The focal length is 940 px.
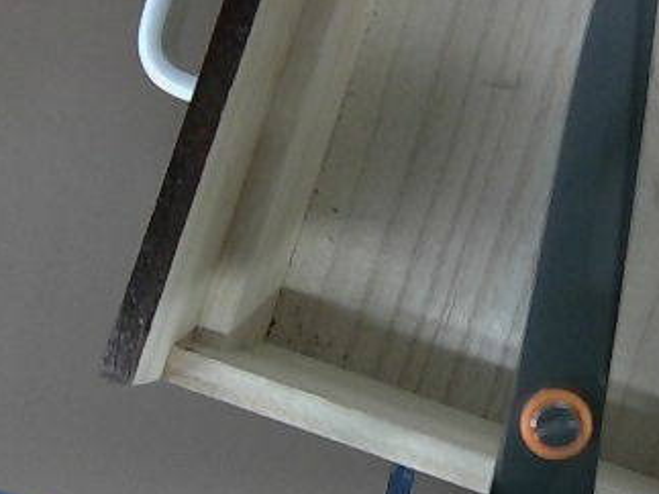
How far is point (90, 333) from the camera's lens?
16.50 inches

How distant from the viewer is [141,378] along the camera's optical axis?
23.4 centimetres

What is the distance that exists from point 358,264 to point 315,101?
0.174 feet

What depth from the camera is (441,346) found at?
286 millimetres

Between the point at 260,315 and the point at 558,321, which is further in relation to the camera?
the point at 260,315

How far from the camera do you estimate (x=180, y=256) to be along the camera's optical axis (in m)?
0.234

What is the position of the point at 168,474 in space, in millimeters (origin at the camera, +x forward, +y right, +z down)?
(416, -67, 96)

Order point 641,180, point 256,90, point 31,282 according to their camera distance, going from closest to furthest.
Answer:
point 256,90 < point 641,180 < point 31,282

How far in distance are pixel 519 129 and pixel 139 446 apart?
226 millimetres

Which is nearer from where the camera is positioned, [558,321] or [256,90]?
[558,321]

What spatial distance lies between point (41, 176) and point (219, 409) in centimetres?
12.5

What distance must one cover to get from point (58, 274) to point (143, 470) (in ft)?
0.298

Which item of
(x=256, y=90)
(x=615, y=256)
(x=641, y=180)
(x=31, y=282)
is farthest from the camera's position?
(x=31, y=282)

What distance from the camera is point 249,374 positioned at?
24.6 centimetres

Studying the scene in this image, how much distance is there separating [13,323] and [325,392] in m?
0.216

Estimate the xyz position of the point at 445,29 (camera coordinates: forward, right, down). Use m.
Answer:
(0.287, 0.036, -0.067)

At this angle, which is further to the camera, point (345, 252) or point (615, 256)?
point (345, 252)

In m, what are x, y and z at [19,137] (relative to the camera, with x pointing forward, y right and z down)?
(0.422, -0.131, -0.047)

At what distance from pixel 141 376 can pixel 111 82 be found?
0.702 feet

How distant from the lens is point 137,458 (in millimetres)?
417

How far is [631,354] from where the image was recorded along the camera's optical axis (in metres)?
0.274

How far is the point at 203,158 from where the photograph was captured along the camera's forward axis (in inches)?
9.03

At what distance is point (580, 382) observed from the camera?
14.8 cm
